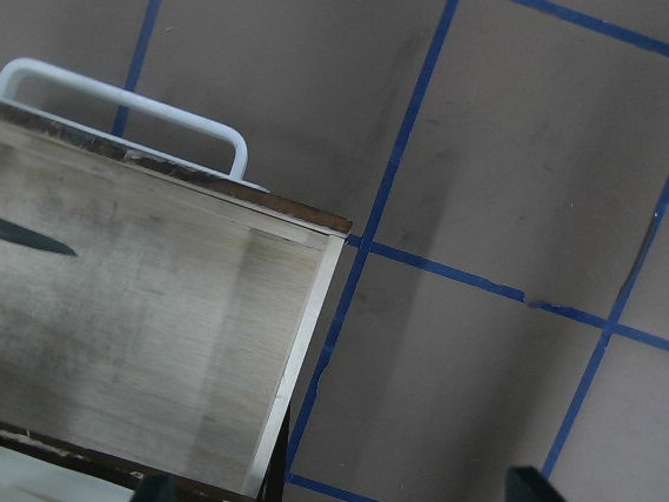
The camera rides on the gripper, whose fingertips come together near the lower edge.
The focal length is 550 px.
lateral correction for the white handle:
left
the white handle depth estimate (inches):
13.9
